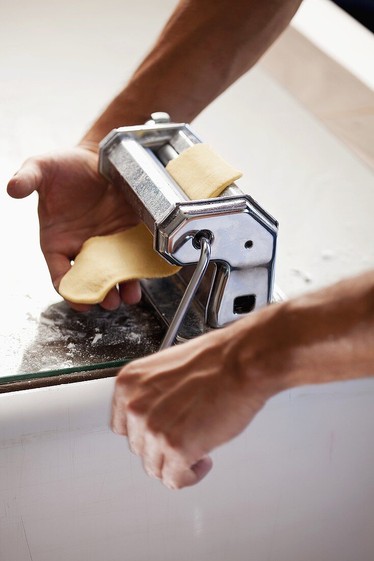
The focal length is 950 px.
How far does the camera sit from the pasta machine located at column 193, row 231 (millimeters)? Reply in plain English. The distance between the lens and the pasta machine located at column 193, row 231 is 855 mm.
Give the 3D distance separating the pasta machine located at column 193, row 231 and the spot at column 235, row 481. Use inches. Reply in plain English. The actual distance between the pasta machine located at column 193, row 231 and the spot at column 235, row 481 is close to 9.7 in.
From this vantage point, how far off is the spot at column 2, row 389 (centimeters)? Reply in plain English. From the lens, the spot at column 2, row 389 is about 87.7 cm away.
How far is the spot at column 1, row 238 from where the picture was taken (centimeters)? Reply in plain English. The range from the camera to the spot at column 1, row 238 is 112.8 cm.
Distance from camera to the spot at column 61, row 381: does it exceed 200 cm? No
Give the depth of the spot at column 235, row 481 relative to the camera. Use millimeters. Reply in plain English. Along the camera's viewing axis, the spot at column 235, row 481 is 912 mm out.
